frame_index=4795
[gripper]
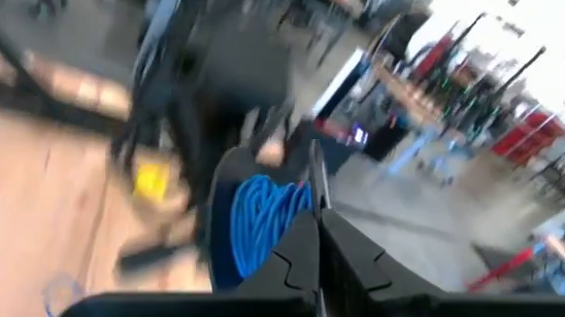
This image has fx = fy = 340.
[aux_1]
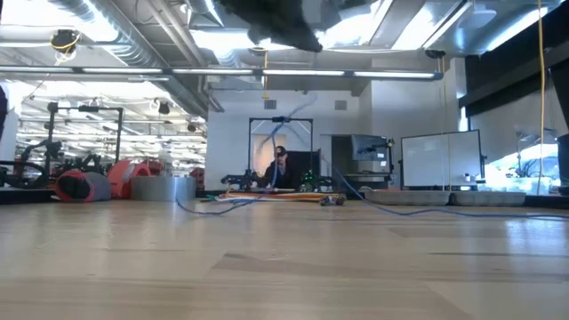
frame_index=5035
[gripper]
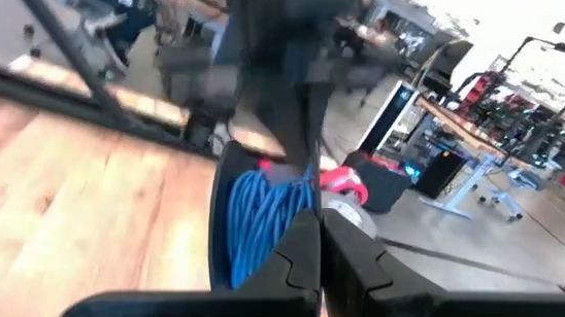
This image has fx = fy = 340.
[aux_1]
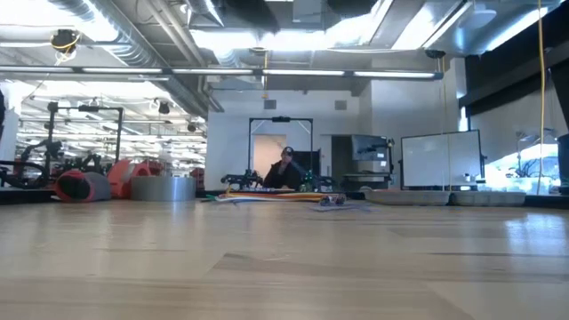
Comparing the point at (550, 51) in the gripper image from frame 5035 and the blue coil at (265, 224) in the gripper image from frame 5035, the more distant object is the point at (550, 51) in the gripper image from frame 5035.
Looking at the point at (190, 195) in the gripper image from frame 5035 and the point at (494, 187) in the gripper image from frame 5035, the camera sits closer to the point at (190, 195) in the gripper image from frame 5035.
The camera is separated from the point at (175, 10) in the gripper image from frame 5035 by 1.94 m.
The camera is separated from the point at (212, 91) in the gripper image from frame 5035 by 0.24 m.
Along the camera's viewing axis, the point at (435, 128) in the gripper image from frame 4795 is 3.12 m out.
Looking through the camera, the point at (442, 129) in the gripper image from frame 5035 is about 3.39 m away.
